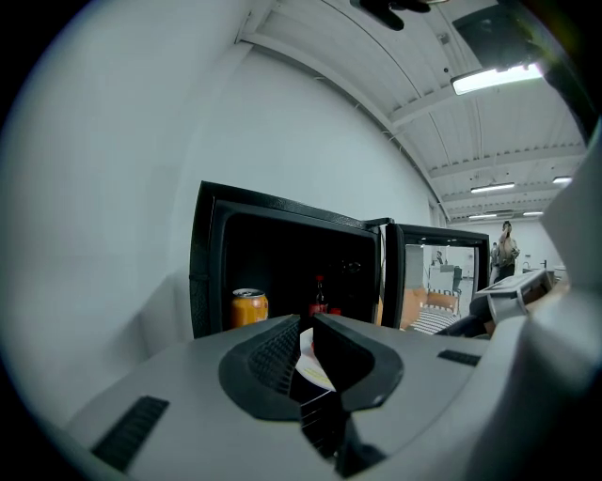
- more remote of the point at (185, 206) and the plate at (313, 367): the point at (185, 206)
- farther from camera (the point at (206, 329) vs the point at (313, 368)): the point at (313, 368)
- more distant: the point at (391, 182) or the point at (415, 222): the point at (415, 222)
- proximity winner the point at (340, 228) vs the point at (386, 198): the point at (340, 228)
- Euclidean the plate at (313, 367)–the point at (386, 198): 1.634 meters
